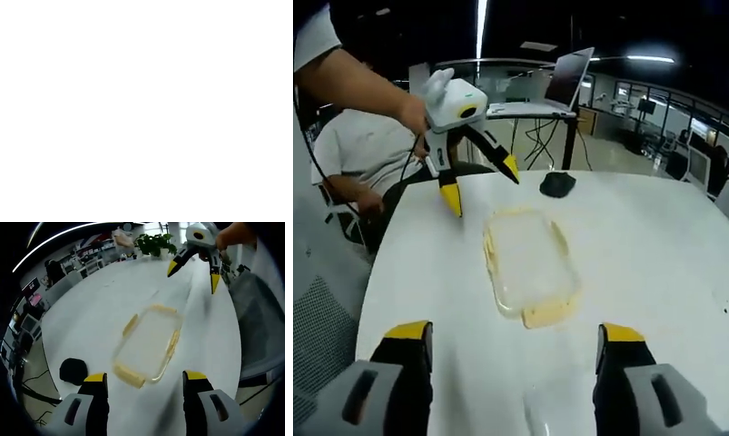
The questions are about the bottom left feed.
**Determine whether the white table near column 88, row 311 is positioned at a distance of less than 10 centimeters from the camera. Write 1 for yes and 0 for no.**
0

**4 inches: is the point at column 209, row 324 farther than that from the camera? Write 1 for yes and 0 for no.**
1

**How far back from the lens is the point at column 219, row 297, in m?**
I'd estimate 0.273 meters.

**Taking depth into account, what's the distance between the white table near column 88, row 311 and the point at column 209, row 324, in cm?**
approx 41.3 centimeters

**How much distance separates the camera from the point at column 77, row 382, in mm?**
143 millimeters or so.

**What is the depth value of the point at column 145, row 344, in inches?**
Its depth is about 8.0 inches.

